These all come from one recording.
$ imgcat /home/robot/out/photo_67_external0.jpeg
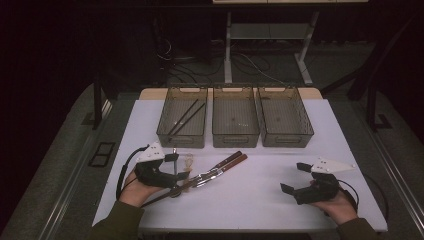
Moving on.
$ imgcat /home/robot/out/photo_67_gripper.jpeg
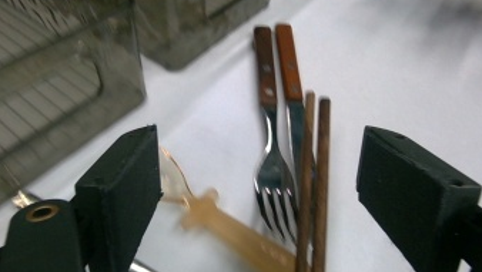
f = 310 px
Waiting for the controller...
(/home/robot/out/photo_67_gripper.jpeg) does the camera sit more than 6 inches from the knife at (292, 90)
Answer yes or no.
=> Yes.
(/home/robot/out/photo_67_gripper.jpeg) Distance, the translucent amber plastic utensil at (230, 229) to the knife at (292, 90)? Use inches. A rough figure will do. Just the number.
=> 5
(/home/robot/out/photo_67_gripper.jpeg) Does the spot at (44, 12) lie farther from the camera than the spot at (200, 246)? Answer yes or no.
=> Yes.
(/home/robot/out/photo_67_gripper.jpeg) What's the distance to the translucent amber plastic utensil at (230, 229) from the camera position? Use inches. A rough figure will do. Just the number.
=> 6
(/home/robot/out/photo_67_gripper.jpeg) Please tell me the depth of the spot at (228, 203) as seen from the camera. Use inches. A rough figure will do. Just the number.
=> 7
